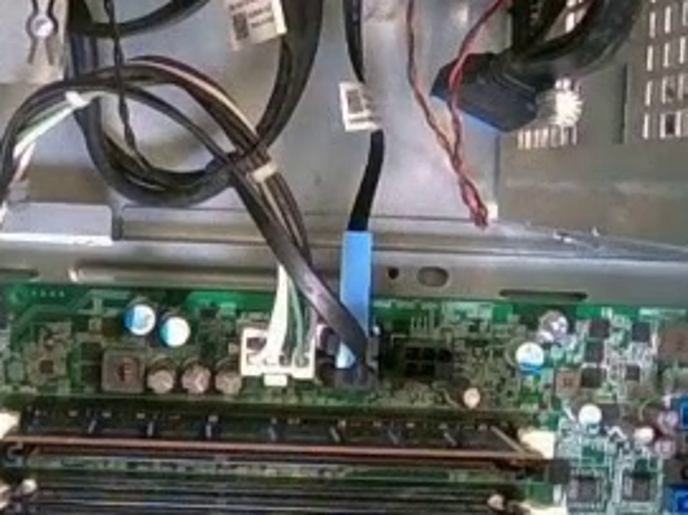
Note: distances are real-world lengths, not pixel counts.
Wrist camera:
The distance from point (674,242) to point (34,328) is 16.7 cm.
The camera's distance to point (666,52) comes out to 19.2 cm.
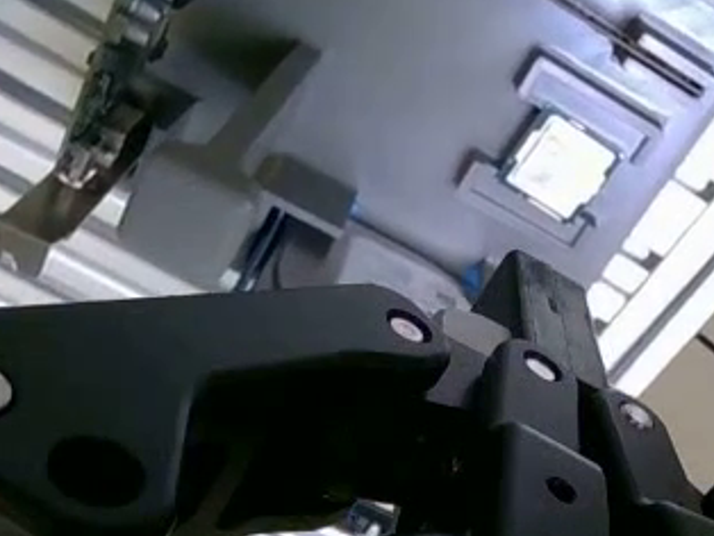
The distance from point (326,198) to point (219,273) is 11.9 cm.
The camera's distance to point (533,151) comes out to 34.3 cm.
